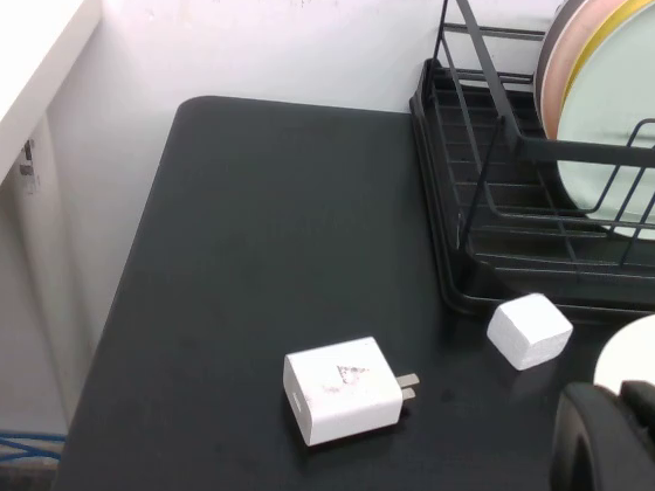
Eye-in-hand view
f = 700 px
Comparing how far the spot at pixel (454, 41) and the spot at pixel (563, 143) are from the camera, the nearer is the spot at pixel (563, 143).
When the spot at pixel (349, 295) and the spot at pixel (96, 381) are compared by camera distance, the farther is the spot at pixel (349, 295).
The 3D distance between the spot at pixel (635, 329) and the spot at pixel (349, 295) comes to 18.5 cm.
The spot at pixel (387, 437) lies at roughly 38.7 cm from the camera.
Checking the spot at pixel (635, 329) against the spot at pixel (250, 223), the farther from the camera turns out to be the spot at pixel (250, 223).
From the spot at pixel (387, 437) to the spot at pixel (454, 41) it is 43.4 cm.
